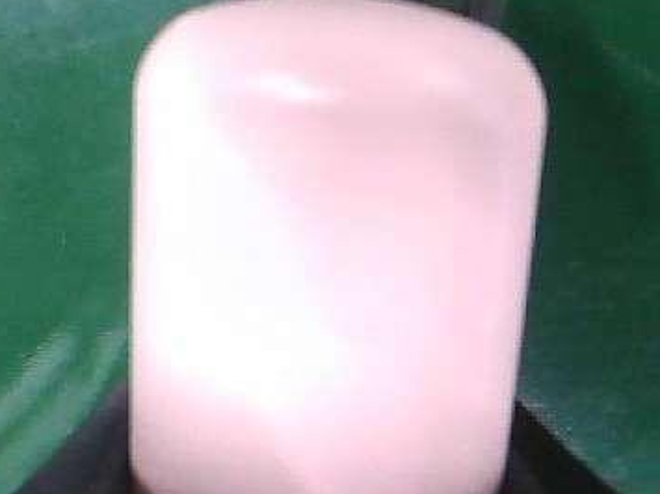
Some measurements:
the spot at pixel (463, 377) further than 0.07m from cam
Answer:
Yes
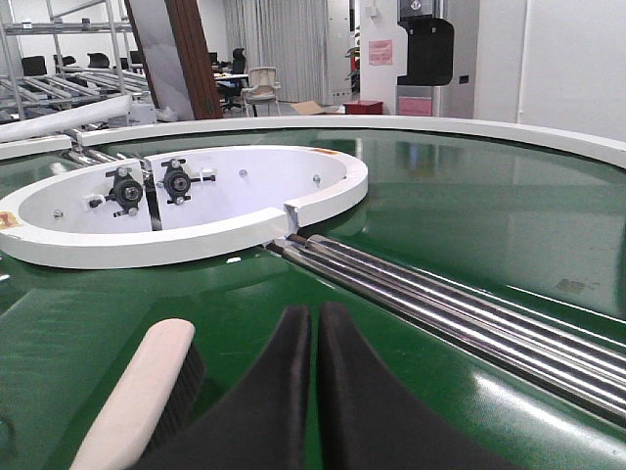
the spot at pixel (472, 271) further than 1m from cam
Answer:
No
